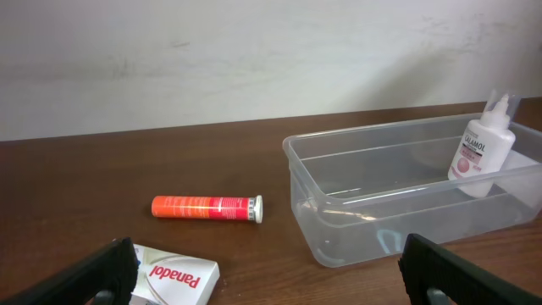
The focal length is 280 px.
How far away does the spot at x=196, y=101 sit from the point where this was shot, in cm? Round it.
around 60 centimeters

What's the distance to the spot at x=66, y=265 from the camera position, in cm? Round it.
around 30 centimeters

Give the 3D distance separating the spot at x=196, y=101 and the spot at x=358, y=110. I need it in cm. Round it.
around 39 centimeters

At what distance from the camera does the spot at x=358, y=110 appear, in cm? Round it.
around 69 centimeters

